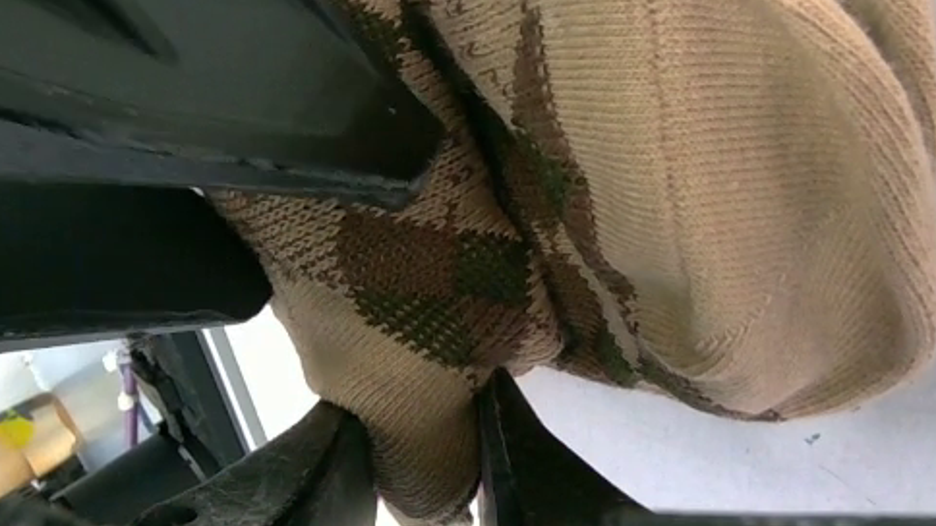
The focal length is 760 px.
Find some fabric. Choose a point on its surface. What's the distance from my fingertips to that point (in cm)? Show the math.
Where the fingertips would meet: at (431, 376), depth ≈ 14.9 cm
Fabric: at (660, 26), depth ≈ 7.3 cm
Forward = object depth − fingertip depth = 7.3 − 14.9 = -7.6 cm
Right of the fingertips ≈ 2.5 cm
Down from the fingertips ≈ -4.3 cm
Total distance = √(forward² + right² + down²) = √((-7.6)² + 2.5² + (-4.3)²) = 9.1 cm
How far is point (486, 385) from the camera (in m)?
0.127
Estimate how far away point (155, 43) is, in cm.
7.1
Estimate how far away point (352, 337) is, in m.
0.116
